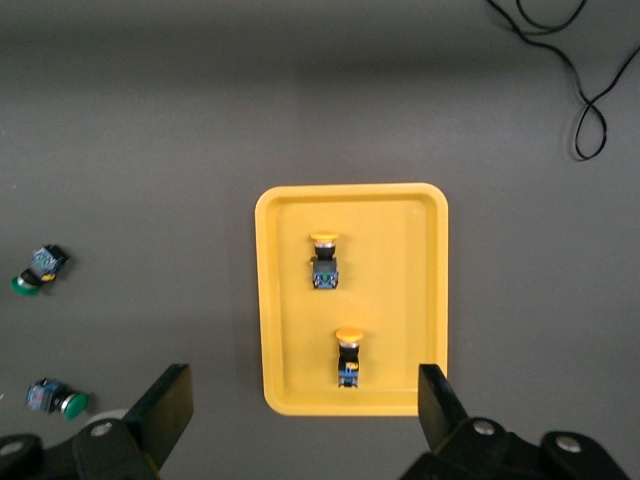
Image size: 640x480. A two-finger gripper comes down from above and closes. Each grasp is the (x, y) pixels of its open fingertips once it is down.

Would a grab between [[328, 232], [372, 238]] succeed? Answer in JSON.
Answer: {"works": false, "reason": "finger_hits_object"}

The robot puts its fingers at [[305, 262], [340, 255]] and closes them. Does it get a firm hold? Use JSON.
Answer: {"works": true}

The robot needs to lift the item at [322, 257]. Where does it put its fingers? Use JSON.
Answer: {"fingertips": [[302, 259], [343, 260]]}

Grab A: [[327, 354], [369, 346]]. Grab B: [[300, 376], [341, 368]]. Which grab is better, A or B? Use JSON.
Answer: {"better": "A", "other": "finger_hits_object"}

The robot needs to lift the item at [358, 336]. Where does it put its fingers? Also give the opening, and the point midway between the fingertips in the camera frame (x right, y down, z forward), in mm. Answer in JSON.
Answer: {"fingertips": [[332, 354], [365, 354]], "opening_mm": 49, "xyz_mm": [38, 168, 575]}

